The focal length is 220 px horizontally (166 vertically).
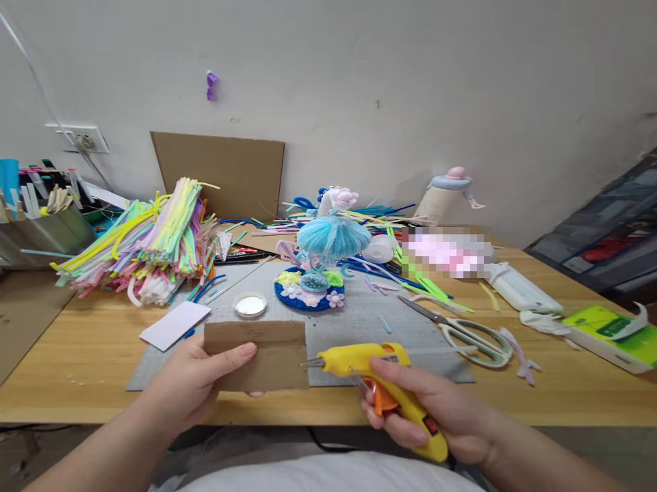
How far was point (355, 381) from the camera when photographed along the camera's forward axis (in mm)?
228

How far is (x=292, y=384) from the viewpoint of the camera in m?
0.199

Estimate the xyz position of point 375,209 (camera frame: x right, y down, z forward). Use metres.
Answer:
(0.129, -0.141, 0.679)

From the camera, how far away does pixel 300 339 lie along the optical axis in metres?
0.213

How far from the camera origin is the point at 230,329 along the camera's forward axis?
7.65 inches

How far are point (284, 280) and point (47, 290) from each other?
1.524ft

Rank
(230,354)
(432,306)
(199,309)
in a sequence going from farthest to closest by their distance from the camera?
1. (432,306)
2. (199,309)
3. (230,354)

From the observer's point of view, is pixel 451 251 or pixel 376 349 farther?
pixel 451 251

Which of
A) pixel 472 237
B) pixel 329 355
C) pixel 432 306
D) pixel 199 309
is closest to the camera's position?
pixel 329 355

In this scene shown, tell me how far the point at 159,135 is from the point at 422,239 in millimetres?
741

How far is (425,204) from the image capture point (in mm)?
668

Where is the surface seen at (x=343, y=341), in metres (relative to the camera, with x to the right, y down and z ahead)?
(0.019, 0.192, 0.344)

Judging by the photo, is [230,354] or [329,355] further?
[329,355]

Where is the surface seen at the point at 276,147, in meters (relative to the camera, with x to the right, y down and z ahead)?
(-0.123, -0.304, 0.489)

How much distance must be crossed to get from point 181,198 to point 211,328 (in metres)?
0.403

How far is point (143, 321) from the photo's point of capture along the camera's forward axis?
11.77 inches

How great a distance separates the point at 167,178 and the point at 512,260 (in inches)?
37.51

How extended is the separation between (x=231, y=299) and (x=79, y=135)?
606 mm

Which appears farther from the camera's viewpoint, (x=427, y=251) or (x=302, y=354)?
(x=427, y=251)

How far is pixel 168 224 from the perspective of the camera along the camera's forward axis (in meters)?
0.367

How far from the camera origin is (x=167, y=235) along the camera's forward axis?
13.77 inches

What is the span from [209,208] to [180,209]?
158mm

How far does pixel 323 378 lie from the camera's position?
21.9 centimetres
